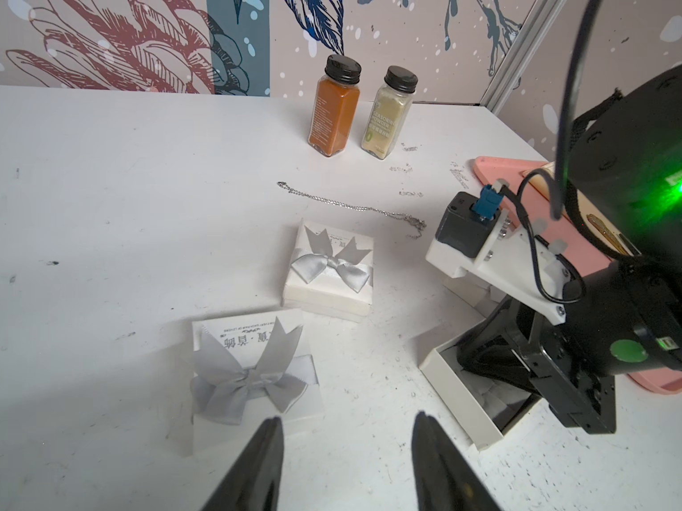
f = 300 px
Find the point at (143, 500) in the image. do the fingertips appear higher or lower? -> Higher
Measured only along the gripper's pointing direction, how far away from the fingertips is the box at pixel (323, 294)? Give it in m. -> Around 0.143 m
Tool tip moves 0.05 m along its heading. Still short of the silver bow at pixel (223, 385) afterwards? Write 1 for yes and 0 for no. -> 1
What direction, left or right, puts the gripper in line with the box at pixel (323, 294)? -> Left
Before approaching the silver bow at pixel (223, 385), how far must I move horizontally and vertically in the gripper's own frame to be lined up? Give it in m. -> 0.073 m to the left, 0.053 m down
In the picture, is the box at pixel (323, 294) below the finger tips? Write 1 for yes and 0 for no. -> 0
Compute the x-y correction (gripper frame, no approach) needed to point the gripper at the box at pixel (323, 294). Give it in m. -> 0.019 m to the left, 0.045 m down
